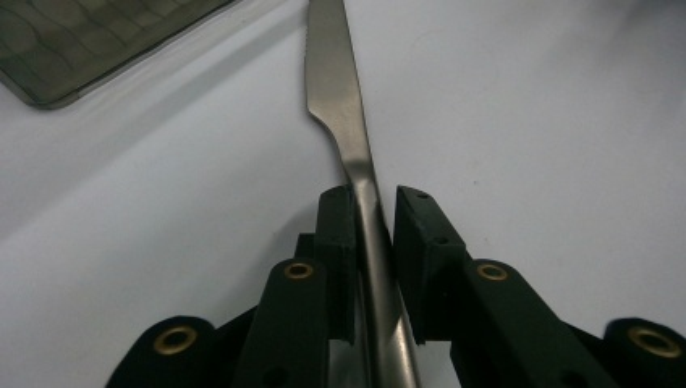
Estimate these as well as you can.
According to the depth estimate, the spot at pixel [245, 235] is 4.4 inches from the camera.
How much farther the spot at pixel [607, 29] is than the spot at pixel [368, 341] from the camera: 3.3 inches.
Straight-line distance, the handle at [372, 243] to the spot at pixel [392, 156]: 1.8 inches.
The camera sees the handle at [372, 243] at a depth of 3.7 inches.
